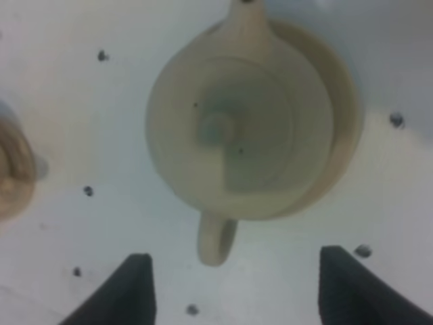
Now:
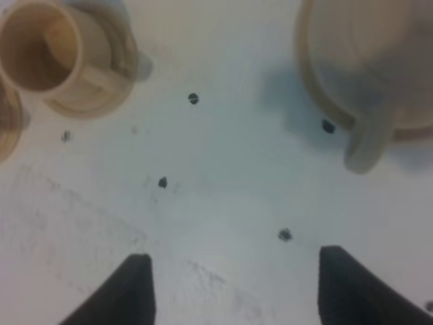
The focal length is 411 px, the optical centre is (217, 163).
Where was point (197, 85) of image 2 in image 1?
[90, 178]
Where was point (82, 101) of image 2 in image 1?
out of view
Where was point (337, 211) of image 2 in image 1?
[234, 282]
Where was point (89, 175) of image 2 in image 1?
[13, 272]
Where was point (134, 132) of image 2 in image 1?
[44, 228]
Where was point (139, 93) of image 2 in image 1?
[41, 191]
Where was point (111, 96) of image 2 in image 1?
[14, 200]
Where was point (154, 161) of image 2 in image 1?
[65, 253]
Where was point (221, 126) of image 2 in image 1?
[118, 214]
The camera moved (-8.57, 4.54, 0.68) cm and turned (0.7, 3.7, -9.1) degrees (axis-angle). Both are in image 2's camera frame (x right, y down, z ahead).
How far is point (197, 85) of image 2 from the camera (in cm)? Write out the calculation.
Match in image 1: (90, 178)
Lens distortion: small
With the camera's turn undone = (90, 178) rotated by (-0.7, -3.7, 9.1) degrees = (59, 161)
Parallax in x = 59 - 197 = -138 px
Pixels from centre = 59 - 217 = -158 px
Depth = (focal length * move right - pixels from centre * move ahead) / parallax = (411 * (-8.57) - (-158) * 0.68) / (-138) = (-3522.27 - (-107.44)) / (-138) = -3414.83 / (-138) = 24.7 cm
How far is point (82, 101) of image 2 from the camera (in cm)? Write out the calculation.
Match in image 1: out of view, so can't triangulate
Estimated depth: about 25.2 cm
